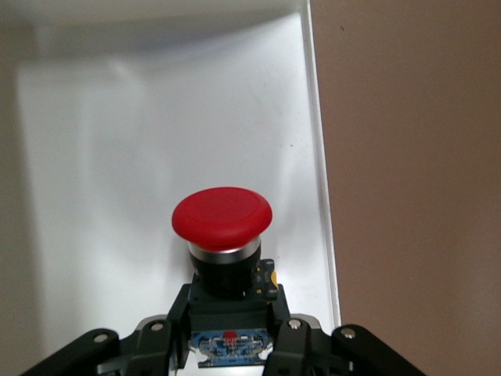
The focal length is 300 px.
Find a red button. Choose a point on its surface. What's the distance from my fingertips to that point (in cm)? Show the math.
Where the fingertips would meet: at (232, 299), depth ≈ 16.4 cm
Red button: at (220, 218), depth ≈ 11.4 cm
Ahead = object depth - fingertip depth = 11.4 - 16.4 = -5.0 cm
Right of the fingertips ≈ -0.1 cm
Down from the fingertips ≈ -4.9 cm
Distance = sqrt(ahead^2 + right^2 + down^2) = sqrt((-5.0)^2 + (-0.1)^2 + (-4.9)^2) = 7.0 cm
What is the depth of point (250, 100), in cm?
17.6
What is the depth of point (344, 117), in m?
0.325
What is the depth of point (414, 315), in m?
0.341
